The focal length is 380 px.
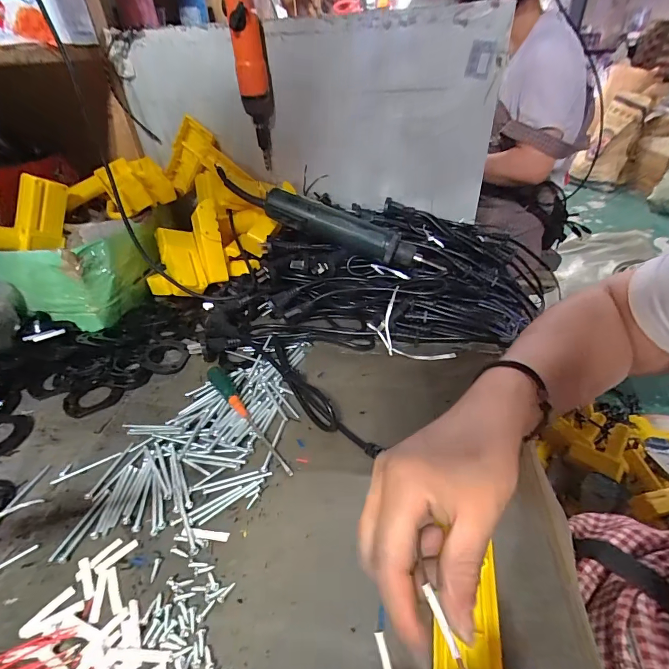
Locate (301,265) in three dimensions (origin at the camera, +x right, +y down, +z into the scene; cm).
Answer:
(-4.5, -9.4, 51.8)

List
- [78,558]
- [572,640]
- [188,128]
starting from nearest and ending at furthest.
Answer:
[572,640] → [78,558] → [188,128]

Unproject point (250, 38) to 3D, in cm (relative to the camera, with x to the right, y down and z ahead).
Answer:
(-10.0, -35.2, 45.1)

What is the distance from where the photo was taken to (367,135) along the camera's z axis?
0.554 m

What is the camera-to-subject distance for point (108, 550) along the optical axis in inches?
11.00

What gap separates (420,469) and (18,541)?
319 millimetres

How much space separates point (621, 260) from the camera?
1468 millimetres

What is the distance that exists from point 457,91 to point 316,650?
59.3 cm

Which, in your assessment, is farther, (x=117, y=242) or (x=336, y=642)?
(x=117, y=242)

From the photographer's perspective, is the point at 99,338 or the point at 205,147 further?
the point at 205,147

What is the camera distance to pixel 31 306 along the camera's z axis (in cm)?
49.2

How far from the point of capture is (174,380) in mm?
431

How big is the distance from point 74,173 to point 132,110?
0.135 meters

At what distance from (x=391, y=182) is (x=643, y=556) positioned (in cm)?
53.2

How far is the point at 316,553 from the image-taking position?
271mm

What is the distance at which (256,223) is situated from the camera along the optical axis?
22.17 inches

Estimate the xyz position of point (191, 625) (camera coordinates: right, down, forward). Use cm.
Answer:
(-8.9, 18.2, 23.8)

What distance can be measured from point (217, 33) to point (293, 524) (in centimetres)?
58.1

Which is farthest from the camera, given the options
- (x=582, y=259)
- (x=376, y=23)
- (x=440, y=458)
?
(x=582, y=259)

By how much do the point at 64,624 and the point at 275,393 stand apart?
0.746 ft

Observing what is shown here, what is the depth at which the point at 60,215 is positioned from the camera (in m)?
0.498

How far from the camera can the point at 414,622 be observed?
15.9cm

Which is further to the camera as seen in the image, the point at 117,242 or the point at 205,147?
the point at 205,147
